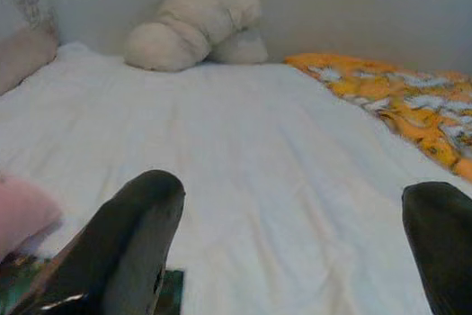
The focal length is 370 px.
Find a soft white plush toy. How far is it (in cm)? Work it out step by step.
Pixel: (209, 16)
Opposite edges: (141, 24), (260, 13)
Apparent size = sqrt((260 - 141)^2 + (24 - 13)^2) = 120 px
True size ≈ 35.5 cm
Depth = focal length * true size / apparent size = 370 * 35.5 / 120 = 109.5 cm
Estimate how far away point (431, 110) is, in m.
0.905
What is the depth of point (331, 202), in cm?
48.1
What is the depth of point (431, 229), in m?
0.087
